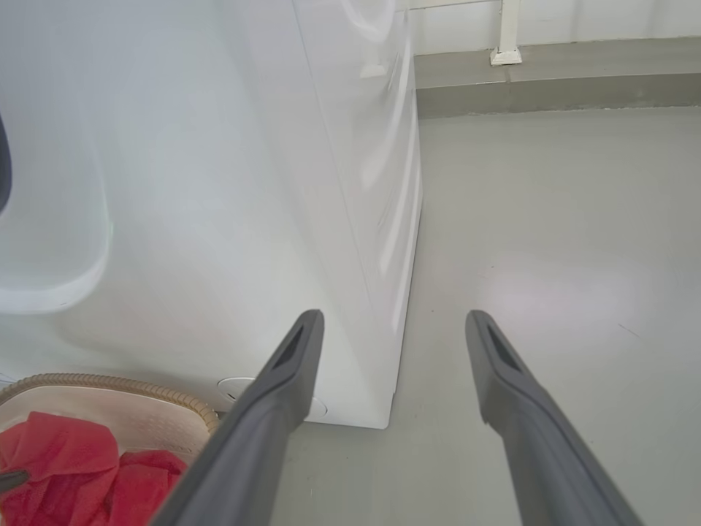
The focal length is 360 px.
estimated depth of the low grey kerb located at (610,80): 79.0 cm
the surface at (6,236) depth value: 27.8 cm
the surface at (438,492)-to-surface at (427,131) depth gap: 57.3 cm
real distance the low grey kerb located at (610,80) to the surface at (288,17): 95.0 cm
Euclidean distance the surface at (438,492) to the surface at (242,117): 38.5 cm
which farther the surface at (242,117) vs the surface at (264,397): the surface at (242,117)
